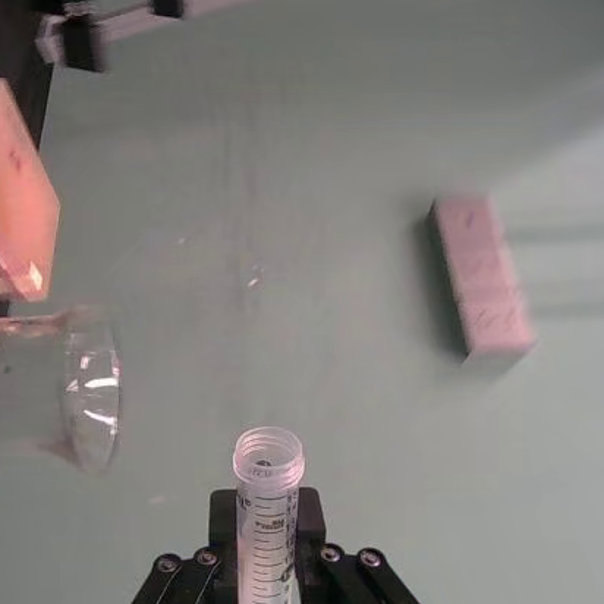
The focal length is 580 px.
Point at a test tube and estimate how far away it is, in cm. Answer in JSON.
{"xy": [267, 453], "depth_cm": 15.0}
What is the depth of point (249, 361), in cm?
82.3
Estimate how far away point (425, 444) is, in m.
0.762
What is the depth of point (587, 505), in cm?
72.2
